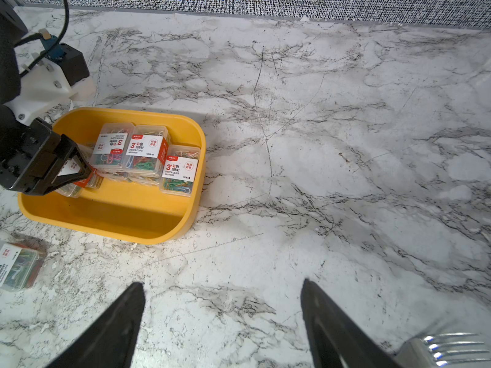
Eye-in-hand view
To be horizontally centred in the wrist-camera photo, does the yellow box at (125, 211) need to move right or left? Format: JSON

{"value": "right"}

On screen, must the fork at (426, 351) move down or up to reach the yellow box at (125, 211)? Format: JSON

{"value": "up"}

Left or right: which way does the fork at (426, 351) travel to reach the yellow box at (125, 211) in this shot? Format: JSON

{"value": "left"}

